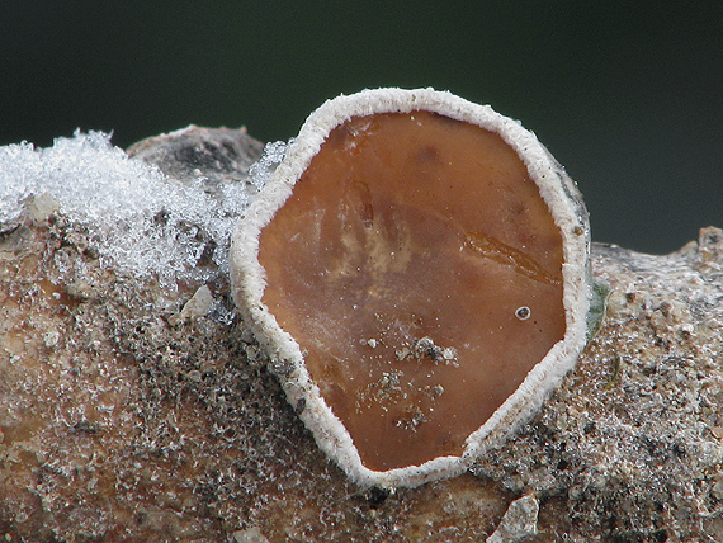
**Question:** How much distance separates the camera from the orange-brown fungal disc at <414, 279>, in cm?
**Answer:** 2.8

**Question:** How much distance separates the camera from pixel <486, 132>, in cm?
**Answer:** 2.8

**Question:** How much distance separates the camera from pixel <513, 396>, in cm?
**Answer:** 2.7

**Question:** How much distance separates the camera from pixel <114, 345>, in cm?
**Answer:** 2.8

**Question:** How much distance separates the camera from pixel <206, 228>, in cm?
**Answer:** 2.9

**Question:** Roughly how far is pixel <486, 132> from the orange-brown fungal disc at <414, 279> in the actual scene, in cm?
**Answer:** 0.5

